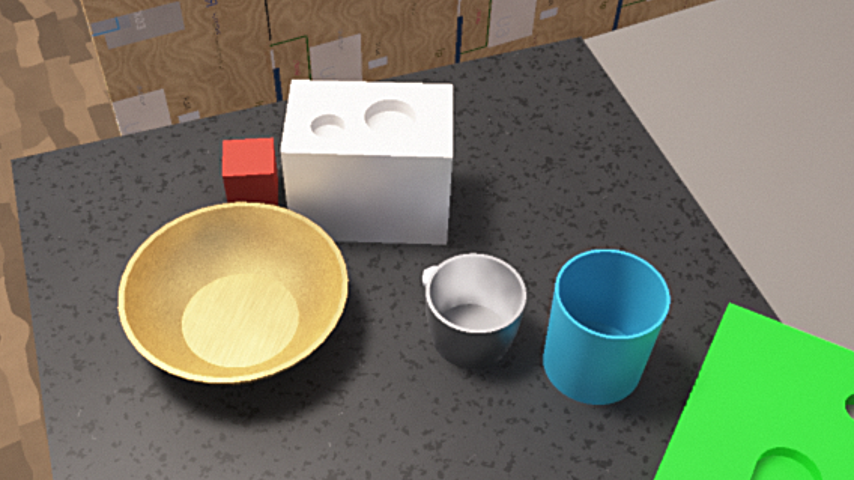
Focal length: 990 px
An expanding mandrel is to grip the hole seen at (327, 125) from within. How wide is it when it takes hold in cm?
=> 2.1 centimeters
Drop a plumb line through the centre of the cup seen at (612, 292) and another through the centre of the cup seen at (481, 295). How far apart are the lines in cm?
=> 7.2 centimeters
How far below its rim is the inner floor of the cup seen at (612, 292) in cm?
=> 6.3 centimeters
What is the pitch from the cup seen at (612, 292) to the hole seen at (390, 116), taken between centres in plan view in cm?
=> 17.1 centimeters
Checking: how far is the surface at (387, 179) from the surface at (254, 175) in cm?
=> 9.2 centimeters
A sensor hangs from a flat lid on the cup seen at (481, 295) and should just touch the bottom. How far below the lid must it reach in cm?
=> 4.0 centimeters
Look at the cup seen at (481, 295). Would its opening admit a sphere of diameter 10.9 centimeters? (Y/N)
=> N
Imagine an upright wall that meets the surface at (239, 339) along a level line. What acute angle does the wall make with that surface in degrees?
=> 90 degrees
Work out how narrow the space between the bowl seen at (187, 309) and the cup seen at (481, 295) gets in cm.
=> 4.5 centimeters
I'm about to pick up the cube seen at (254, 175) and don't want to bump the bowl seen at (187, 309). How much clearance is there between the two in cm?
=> 2.7 centimeters
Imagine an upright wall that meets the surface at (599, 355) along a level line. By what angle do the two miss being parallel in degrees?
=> 1 degree
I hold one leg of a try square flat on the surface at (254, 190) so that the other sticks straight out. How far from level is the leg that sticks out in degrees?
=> 0 degrees
